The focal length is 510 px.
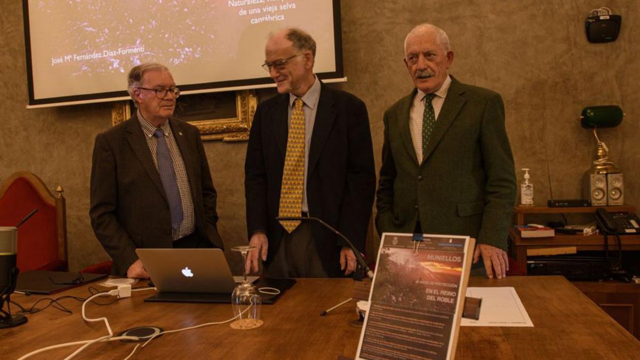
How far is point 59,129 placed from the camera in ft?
12.5

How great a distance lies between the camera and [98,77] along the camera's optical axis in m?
3.61

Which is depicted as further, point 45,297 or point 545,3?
point 545,3

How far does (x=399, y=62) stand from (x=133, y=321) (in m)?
2.41

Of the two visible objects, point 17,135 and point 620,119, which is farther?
point 17,135

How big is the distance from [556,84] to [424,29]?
145cm

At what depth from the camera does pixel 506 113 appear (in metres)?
3.14

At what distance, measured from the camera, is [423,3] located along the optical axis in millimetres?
3201

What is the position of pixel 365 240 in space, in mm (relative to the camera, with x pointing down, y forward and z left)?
(264, 2227, -196)

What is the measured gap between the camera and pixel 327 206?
217 centimetres

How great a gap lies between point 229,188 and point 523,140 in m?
1.93

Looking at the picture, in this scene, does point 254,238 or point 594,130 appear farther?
point 594,130

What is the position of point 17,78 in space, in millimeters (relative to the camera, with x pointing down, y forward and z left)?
(-763, 3855, 2280)

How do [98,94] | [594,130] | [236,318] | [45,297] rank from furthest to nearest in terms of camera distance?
[98,94], [594,130], [45,297], [236,318]

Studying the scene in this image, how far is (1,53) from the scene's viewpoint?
3.87 meters

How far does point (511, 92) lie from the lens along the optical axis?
10.3 feet

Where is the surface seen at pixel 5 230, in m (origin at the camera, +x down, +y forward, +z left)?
(0.14, 1.44, 0.88)

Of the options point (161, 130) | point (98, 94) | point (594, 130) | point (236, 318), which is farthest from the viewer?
point (98, 94)

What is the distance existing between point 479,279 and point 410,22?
2.03 metres

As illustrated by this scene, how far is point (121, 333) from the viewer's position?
1.27 meters

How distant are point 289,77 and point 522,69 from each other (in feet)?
5.43

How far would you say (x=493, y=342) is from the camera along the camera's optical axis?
43.6 inches

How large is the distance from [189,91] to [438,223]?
6.90 ft
